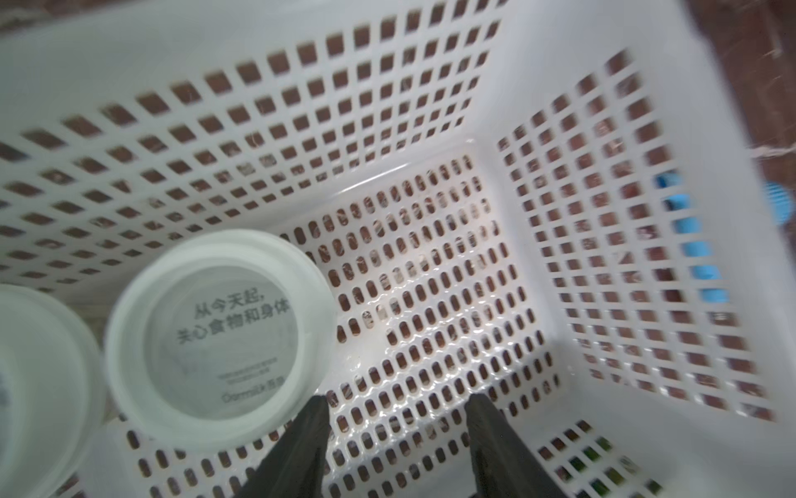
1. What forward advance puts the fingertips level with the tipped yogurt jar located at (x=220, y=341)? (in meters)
0.010 m
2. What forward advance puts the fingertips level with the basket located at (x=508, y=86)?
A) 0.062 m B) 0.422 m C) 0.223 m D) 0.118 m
D
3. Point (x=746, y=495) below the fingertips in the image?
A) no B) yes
B
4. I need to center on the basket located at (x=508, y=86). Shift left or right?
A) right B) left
A
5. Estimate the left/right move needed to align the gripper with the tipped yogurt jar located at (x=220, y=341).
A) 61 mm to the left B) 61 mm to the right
A
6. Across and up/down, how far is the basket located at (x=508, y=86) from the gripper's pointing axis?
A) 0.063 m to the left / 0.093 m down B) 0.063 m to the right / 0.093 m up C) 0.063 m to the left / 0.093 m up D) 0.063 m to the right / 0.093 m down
B
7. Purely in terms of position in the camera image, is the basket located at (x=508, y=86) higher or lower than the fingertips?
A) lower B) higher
B
